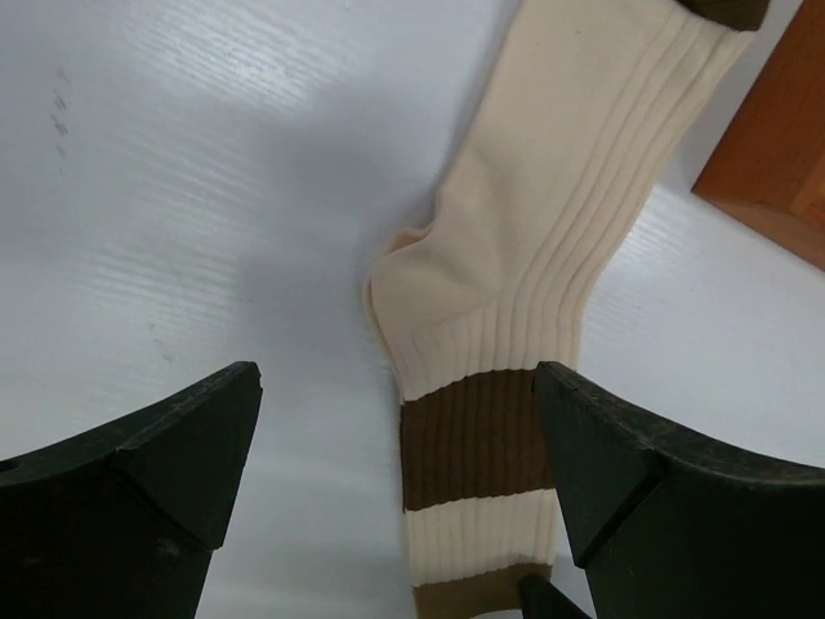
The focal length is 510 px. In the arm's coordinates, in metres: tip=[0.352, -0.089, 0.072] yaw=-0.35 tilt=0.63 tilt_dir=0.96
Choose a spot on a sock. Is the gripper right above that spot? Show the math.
Sock: at (600, 83)
Going straight down, the gripper lands at: (377, 322)
Error right in the image ~ 0.085 m
Error up in the image ~ 0.088 m
Image right, in the arm's axes = (cos(yaw), sin(yaw)) = (cos(-0.35), sin(-0.35)) = (0.939, -0.343)
Image up, in the arm's axes = (-sin(yaw), cos(yaw)) = (0.343, 0.939)
Move = error right * image right + error up * image up = 0.085 * (0.939, -0.343) + 0.088 * (0.343, 0.939) = (0.110, 0.053) m
Target = tip + move = (0.352, -0.089) + (0.110, 0.053) = (0.462, -0.036) m
Distance to move = sqrt(0.110**2 + 0.053**2) = 0.122 m
Lined up (within 0.02 m)? 0.122 >= 0.02, so no
